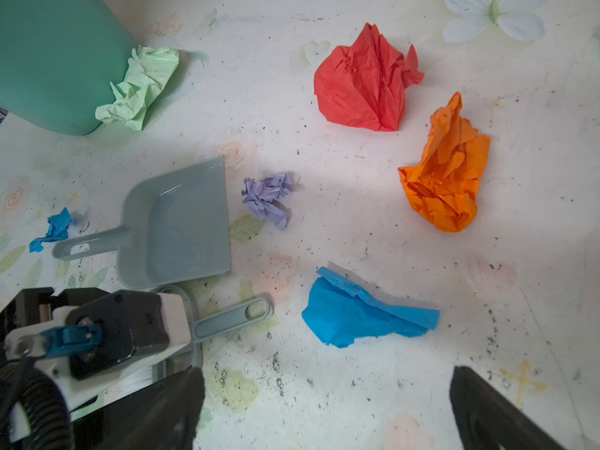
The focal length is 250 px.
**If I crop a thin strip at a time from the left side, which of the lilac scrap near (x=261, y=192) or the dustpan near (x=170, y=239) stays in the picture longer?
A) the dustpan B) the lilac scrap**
B) the lilac scrap

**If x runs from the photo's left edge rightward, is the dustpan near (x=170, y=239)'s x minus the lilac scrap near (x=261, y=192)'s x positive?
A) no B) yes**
A) no

